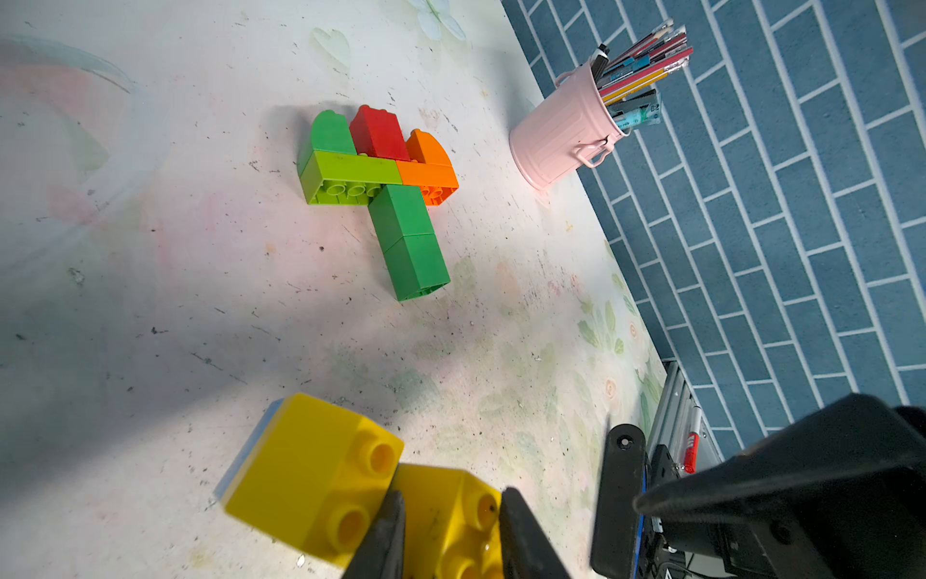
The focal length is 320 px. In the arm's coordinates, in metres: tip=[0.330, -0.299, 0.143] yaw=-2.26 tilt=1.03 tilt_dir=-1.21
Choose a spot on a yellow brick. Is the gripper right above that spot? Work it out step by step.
Yellow brick: at (445, 481)
Going straight down, the gripper lands at: (452, 494)
Offset right in the picture ≈ -0.009 m
Offset up in the picture ≈ 0.004 m
Picture right, in the arm's axes = (cos(yaw), sin(yaw)) = (cos(-2.26), sin(-2.26)) = (-0.636, -0.772)
Picture up, in the arm's axes = (-sin(yaw), cos(yaw)) = (0.772, -0.636)
Move = offset right × picture right + offset up × picture up = -0.009 × (-0.636, -0.772) + 0.004 × (0.772, -0.636) = (0.009, 0.004) m
Target = tip + move = (0.330, -0.299) + (0.009, 0.004) = (0.339, -0.295) m
Length of the move = √(0.009² + 0.004²) = 0.010 m
Lined up (within 0.02 m)? 0.010 < 0.02, so yes
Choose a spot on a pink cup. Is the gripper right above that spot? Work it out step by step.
Pink cup: at (556, 139)
Going straight down, the gripper lands at: (452, 494)
Offset right in the picture ≈ 0.222 m
Offset up in the picture ≈ 0.339 m
Picture right, in the arm's axes = (cos(yaw), sin(yaw)) = (cos(-2.26), sin(-2.26)) = (-0.636, -0.772)
Picture up, in the arm's axes = (-sin(yaw), cos(yaw)) = (0.772, -0.636)
Move = offset right × picture right + offset up × picture up = 0.222 × (-0.636, -0.772) + 0.339 × (0.772, -0.636) = (0.121, -0.387) m
Target = tip + move = (0.330, -0.299) + (0.121, -0.387) = (0.451, -0.686) m
Length of the move = √(0.121² + (-0.387)²) = 0.405 m
Lined up (within 0.02 m)? 0.405 ≥ 0.02, so no
